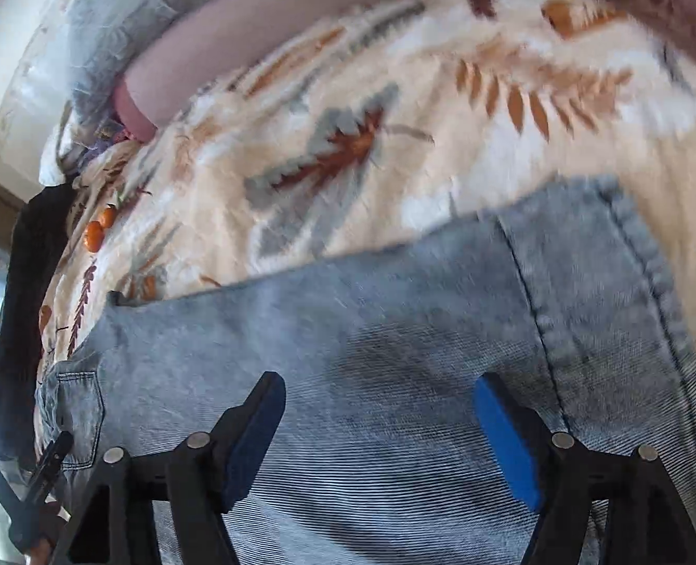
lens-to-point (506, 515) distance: 82 mm
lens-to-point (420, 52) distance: 235 mm
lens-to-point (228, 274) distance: 220 mm
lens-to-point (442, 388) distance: 117 mm
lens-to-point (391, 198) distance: 180 mm
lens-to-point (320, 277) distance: 162 mm
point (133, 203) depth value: 399 mm
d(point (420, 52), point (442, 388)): 283 mm
